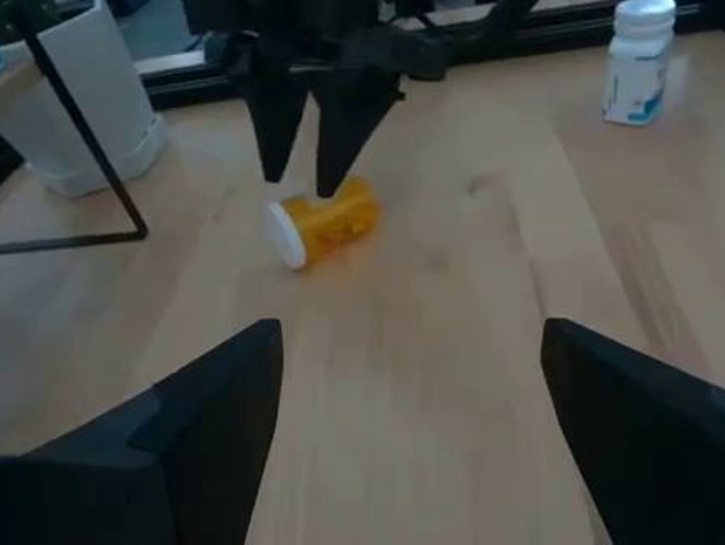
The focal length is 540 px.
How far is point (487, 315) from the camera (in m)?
0.295
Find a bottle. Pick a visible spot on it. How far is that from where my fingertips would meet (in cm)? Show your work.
Where the fingertips would meet: pixel (415, 345), depth ≈ 11.0 cm
Bottle: pixel (325, 226), depth ≈ 34.5 cm
Ahead = object depth - fingertip depth = 34.5 - 11.0 = 23.5 cm
Right of the fingertips ≈ -3.6 cm
Down from the fingertips ≈ -3.6 cm
Distance = sqrt(ahead^2 + right^2 + down^2) = sqrt(23.5^2 + (-3.6)^2 + (-3.6)^2) = 24.0 cm
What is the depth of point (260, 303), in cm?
33.6
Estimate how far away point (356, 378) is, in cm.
28.0
